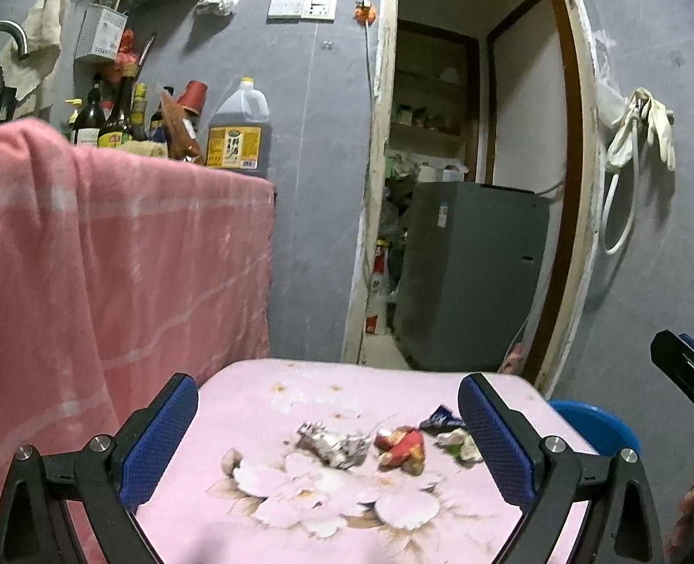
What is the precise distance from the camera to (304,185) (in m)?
0.704

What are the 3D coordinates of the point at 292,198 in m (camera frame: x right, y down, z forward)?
(-0.126, -0.195, 0.710)

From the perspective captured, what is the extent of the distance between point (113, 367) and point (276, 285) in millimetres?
603

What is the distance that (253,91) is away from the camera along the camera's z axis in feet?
1.940

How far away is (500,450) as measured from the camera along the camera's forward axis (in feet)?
0.239

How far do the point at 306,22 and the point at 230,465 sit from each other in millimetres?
893

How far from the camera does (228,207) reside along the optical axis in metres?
0.356

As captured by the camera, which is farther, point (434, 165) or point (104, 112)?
point (434, 165)

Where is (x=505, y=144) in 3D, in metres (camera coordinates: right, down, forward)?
(0.953, -0.811, 1.570)

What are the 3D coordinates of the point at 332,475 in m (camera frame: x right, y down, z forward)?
(-0.009, 0.163, 0.230)

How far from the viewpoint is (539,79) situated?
1.129 meters

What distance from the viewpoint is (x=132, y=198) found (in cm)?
15.9

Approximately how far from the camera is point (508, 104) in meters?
1.474

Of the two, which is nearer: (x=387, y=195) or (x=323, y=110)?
(x=323, y=110)

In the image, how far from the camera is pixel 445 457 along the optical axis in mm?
265

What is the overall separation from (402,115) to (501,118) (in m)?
0.656

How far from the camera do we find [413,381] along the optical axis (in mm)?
407

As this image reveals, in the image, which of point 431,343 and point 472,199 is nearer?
point 472,199

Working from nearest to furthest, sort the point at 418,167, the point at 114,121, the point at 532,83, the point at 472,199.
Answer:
the point at 114,121 < the point at 472,199 < the point at 532,83 < the point at 418,167

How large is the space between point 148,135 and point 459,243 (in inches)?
41.67

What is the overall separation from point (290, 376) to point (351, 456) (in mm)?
145

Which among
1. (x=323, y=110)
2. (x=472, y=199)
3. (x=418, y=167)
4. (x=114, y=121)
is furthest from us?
(x=418, y=167)

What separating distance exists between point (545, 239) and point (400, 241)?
812 millimetres
